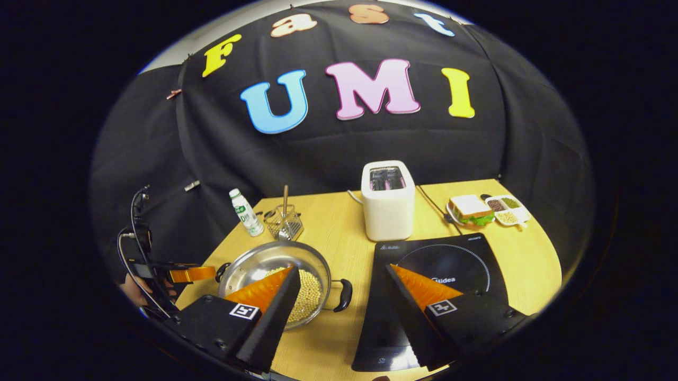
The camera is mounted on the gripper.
Operator: how much deeper in the frame is the white toaster at (388, 200) than the point at (320, 297)
Give it in mm. A rough figure will do.
Robot: 87 mm.
Operator: Along the viewing direction, how far away is the sandwich at (470, 209), in mm? A rough figure will do.
Robot: Depth: 395 mm.
Operator: How far does the camera sit from the cooktop at (440, 270), in mm? A rough figure will do.
Robot: About 262 mm from the camera.
Operator: I'd like the distance from the camera to the point at (386, 108). Give it in mm. A rough figure will do.
Robot: It's 638 mm away.
Operator: If you stretched a string from the sandwich at (470, 209) straight to the cooktop at (440, 270), how long would it be, in mm? A rough figure will do.
Robot: It comes to 258 mm.
Operator: Guess how far the point at (340, 90) is from the lens. Give it in mm. A rough figure will do.
Robot: 612 mm or so.
Operator: How far away does the point at (308, 87) sit from the point where this was shot, in mm? A rough figure will do.
Robot: Looks like 611 mm.
Operator: Could you estimate how far the point at (415, 147) is from the camera, in mm? A rough figure will do.
Robot: 716 mm from the camera.
